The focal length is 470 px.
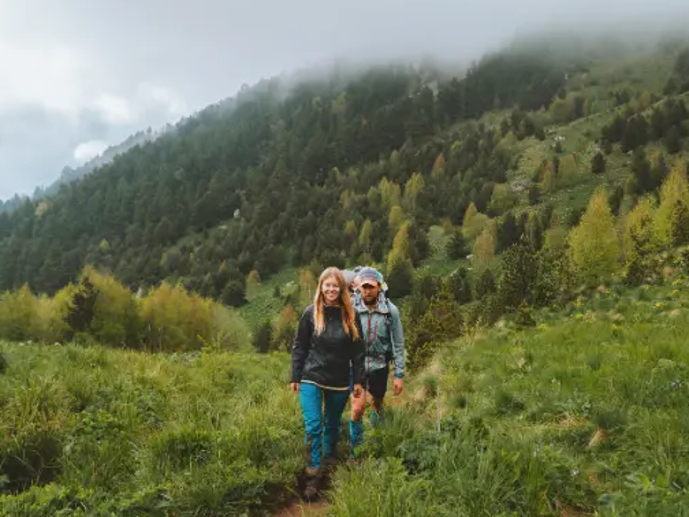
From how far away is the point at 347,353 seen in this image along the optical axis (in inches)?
222

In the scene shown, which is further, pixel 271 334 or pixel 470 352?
pixel 271 334

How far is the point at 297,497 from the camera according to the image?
5107 millimetres

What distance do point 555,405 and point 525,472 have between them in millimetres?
2543

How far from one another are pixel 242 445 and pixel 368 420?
2493 millimetres

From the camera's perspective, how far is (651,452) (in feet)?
13.5

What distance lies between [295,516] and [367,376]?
6.85 feet

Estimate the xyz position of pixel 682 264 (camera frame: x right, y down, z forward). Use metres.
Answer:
(12.82, 0.25, 17.58)

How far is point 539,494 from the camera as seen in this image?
148 inches

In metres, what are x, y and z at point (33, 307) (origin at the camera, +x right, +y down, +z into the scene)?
(-39.99, 6.33, 61.34)

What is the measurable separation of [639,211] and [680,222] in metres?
17.2

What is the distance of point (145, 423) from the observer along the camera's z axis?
6449 millimetres

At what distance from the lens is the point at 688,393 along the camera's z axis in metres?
5.36

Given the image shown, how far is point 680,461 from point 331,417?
11.5 feet

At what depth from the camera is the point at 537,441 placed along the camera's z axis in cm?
494

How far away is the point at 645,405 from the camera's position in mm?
5420

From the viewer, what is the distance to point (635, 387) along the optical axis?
5862mm

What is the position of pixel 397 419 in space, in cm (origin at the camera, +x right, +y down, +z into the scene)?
(61, 185, 535)

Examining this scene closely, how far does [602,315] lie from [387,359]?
9114mm

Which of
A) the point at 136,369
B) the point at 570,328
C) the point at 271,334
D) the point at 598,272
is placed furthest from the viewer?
the point at 271,334

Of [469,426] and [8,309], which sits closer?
[469,426]

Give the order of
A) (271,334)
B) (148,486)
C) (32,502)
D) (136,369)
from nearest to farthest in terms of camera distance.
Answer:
(32,502) < (148,486) < (136,369) < (271,334)

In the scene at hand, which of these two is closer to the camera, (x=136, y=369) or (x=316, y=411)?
(x=316, y=411)
